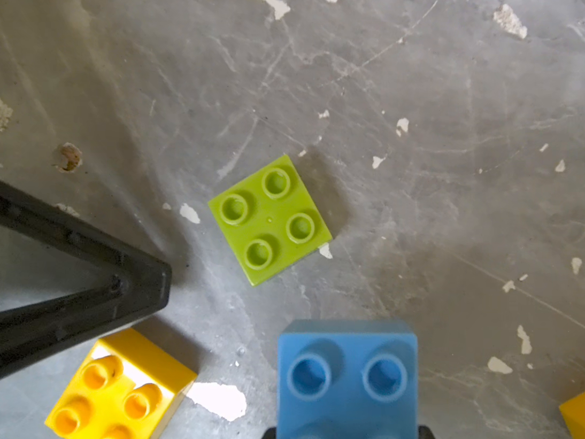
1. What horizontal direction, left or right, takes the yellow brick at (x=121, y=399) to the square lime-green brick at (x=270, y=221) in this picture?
right
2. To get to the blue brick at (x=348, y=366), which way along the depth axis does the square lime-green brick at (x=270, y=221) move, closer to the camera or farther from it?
closer
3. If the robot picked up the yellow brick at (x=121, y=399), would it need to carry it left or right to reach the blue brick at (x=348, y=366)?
right
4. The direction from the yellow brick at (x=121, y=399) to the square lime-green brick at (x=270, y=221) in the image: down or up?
up
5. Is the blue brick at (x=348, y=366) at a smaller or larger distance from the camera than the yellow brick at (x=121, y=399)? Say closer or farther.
closer
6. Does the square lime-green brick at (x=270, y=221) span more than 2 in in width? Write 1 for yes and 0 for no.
0
